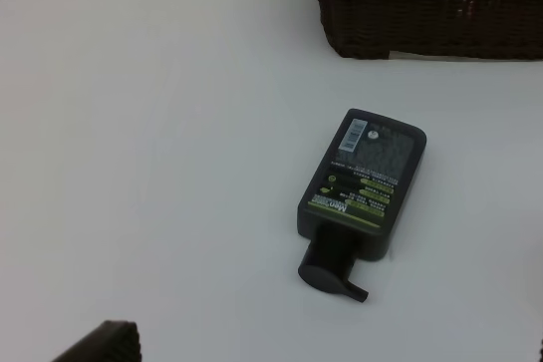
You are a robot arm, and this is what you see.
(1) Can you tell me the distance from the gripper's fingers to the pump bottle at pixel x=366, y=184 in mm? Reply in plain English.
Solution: approx 288 mm
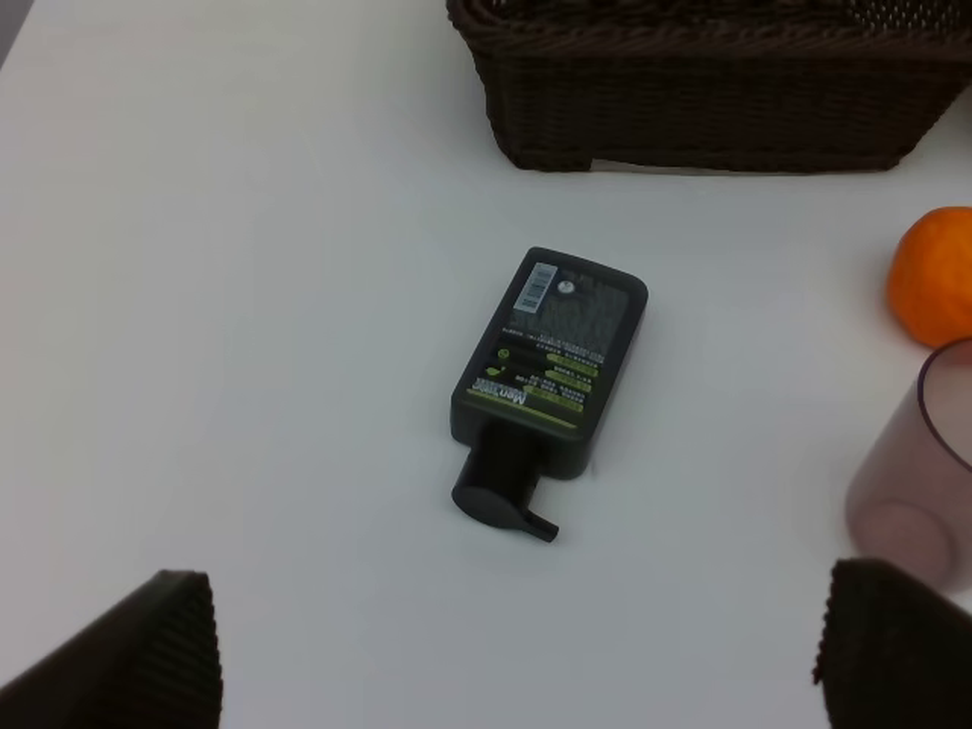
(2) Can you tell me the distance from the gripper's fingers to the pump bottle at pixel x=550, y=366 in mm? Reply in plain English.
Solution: approx 295 mm
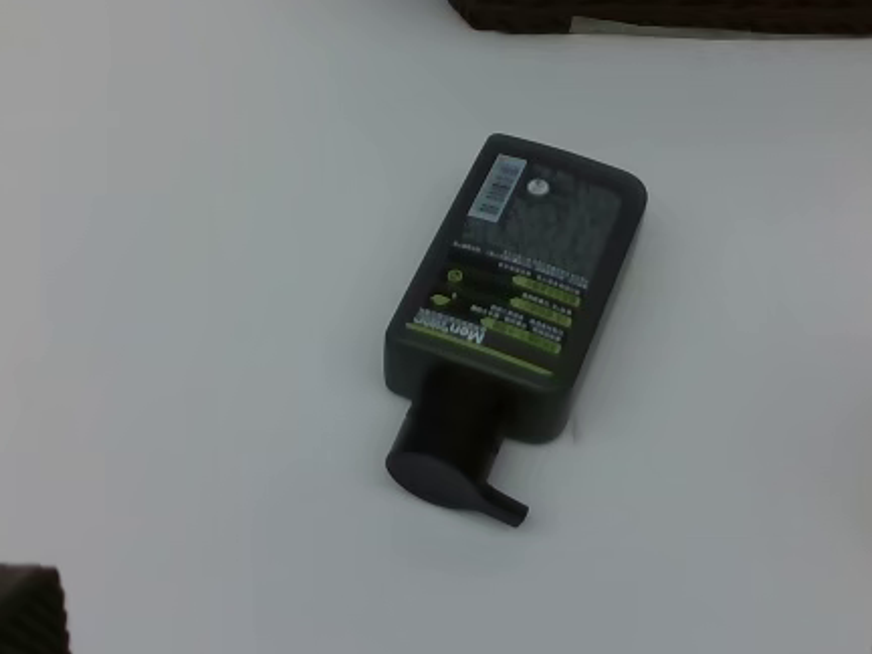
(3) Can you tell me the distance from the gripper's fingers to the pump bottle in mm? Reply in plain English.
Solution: approx 294 mm
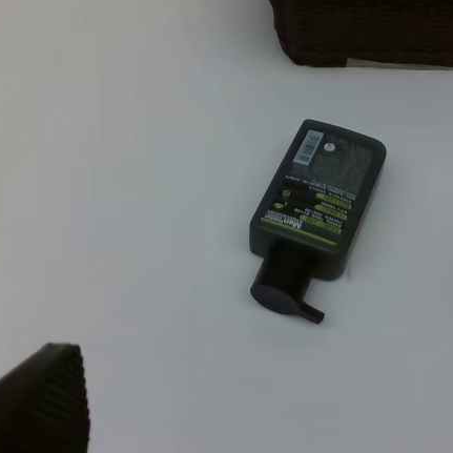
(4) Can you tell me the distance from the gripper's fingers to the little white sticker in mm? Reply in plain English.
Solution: approx 325 mm
